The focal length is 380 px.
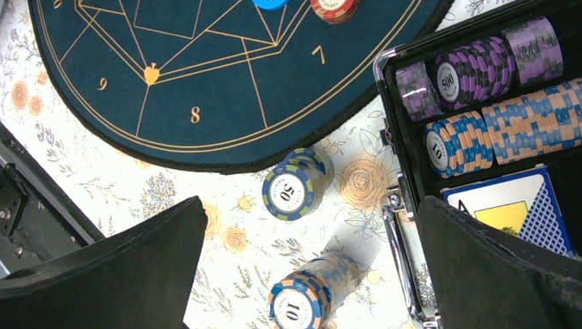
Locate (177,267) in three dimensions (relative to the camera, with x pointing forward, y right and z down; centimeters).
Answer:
(12.2, -3.6, 3.3)

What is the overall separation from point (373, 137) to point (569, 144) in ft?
0.444

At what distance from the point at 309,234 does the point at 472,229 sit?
239mm

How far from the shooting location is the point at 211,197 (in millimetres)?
384

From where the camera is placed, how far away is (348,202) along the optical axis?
1.037 feet

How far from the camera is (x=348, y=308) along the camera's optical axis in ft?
1.043

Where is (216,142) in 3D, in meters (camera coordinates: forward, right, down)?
(0.372, -0.072, -0.022)

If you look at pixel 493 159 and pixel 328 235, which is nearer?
pixel 493 159

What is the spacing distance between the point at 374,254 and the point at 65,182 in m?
0.406

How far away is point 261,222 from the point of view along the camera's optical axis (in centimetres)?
35.7

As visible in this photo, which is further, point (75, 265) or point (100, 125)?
point (100, 125)

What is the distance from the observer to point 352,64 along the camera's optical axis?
0.306 m

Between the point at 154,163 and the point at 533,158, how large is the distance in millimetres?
354

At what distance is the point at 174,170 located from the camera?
0.406 meters

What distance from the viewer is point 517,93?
23.3 centimetres

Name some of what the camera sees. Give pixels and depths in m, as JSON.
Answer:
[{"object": "flowery table", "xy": [358, 176], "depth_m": 0.312}]

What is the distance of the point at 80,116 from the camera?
0.471 m

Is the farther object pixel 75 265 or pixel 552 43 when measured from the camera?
pixel 552 43
